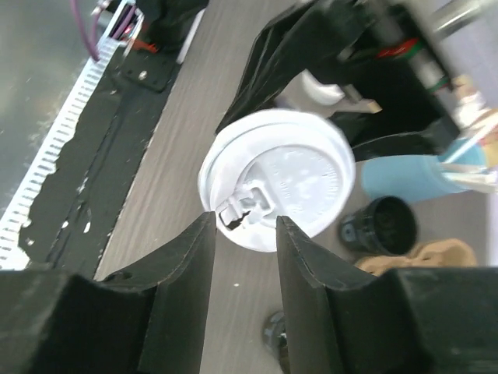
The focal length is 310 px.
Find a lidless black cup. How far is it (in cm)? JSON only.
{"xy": [383, 227], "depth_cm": 50.0}
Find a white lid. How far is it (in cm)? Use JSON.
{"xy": [278, 161], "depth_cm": 16.3}
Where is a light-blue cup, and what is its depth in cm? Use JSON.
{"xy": [414, 178], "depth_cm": 46.6}
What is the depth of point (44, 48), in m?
0.446
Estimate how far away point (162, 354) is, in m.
0.068
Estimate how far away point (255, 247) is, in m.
0.188
